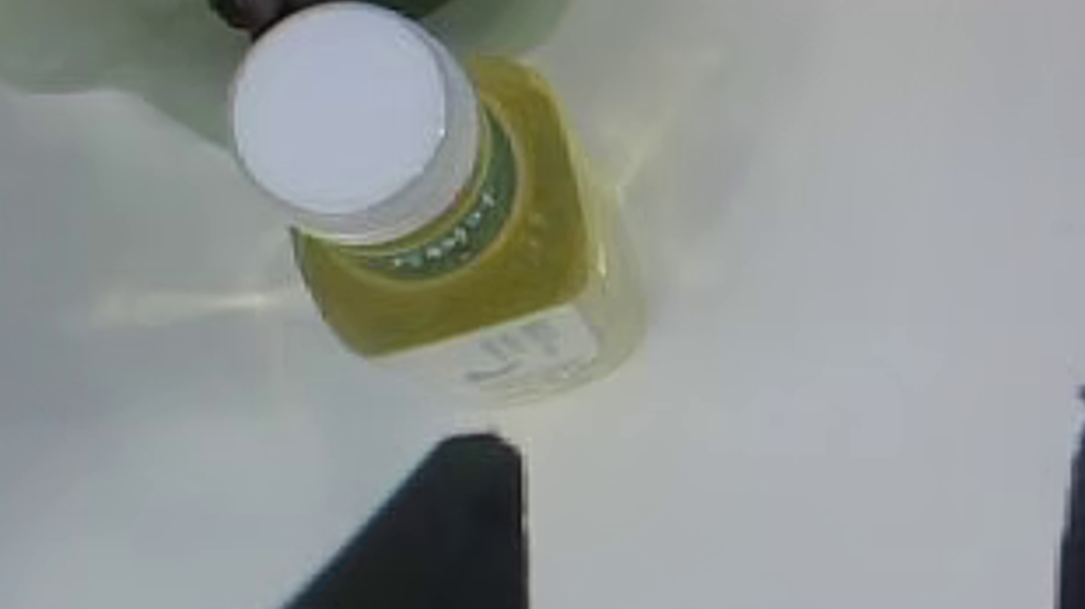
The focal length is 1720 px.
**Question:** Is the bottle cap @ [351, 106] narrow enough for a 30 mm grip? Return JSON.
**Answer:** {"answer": false}

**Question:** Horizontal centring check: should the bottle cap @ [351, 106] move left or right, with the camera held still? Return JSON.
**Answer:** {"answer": "right"}

